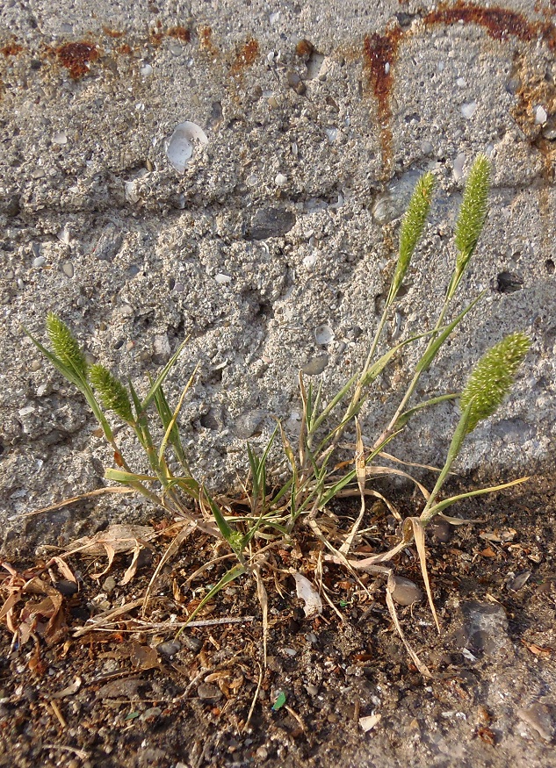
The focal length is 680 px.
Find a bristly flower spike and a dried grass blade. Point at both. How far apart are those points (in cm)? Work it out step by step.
Bristly flower spike: at (411, 229), depth ≈ 24.8 cm
Dried grass blade: at (360, 484), depth ≈ 27.1 cm
Offset across the image ≈ 9.8 cm
Depth offset = 27.1 - 24.8 = 2.3 cm
Total distance = √(offset across the image² + depth offset²) = √(9.8² + 2.3²) = 10.1 cm
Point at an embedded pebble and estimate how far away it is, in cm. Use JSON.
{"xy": [484, 629], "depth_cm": 25.1}
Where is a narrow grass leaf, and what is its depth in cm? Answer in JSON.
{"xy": [467, 496], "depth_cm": 24.6}
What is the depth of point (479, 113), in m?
0.290
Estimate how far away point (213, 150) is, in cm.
27.7
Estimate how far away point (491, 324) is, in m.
0.302
